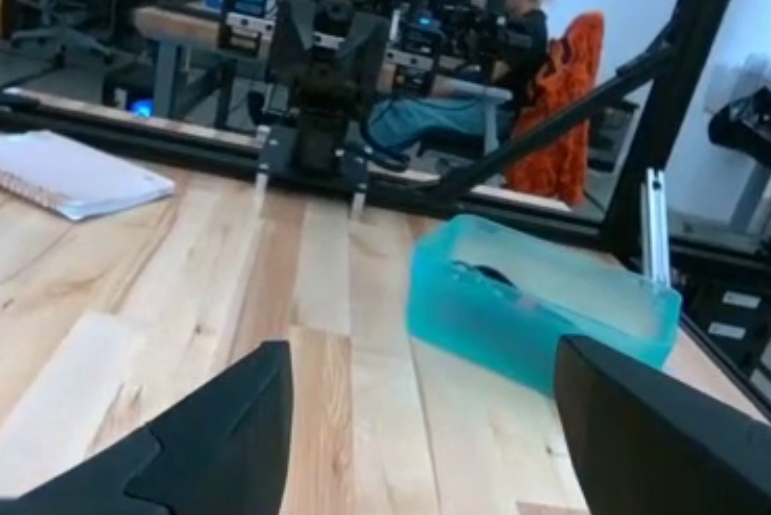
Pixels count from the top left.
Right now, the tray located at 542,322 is 37 centimetres from the gripper tips.
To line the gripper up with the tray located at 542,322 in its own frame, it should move 11 centimetres to the right and 15 centimetres down.
